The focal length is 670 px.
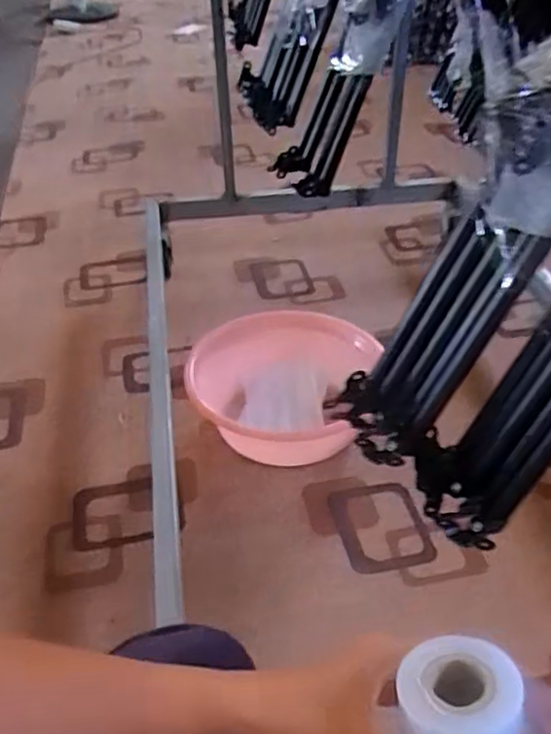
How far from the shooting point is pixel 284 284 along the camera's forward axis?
166.1 cm

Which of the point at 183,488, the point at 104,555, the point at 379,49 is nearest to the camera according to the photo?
the point at 379,49

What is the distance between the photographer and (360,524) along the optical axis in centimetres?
108.4

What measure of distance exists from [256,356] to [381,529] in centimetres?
40.7

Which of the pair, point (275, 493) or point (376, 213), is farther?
point (376, 213)

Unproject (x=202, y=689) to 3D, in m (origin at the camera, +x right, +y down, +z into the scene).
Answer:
(-0.038, 0.170, 0.335)

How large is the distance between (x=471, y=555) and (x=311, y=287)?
2.693 ft

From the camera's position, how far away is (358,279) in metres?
1.91

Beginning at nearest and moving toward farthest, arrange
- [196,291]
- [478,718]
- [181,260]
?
[478,718] < [196,291] < [181,260]

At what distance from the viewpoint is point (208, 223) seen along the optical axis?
6.077 ft

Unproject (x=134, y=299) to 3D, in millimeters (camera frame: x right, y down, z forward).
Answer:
(-332, -150, 1617)

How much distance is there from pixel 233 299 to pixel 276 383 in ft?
1.46

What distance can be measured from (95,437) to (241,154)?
4.447 feet

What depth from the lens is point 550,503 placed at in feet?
3.63

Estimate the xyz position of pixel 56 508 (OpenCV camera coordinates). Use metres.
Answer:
(-0.370, 0.244, 1.119)

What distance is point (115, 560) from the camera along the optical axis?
3.352 feet

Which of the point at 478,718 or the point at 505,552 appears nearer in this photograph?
the point at 478,718

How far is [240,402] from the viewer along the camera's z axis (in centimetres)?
129.5

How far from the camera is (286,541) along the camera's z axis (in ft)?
3.42

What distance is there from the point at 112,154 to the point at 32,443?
1.38m

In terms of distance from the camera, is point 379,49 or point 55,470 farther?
point 55,470

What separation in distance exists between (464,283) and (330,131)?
1.172ft

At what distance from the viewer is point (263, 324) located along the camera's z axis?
131.4cm
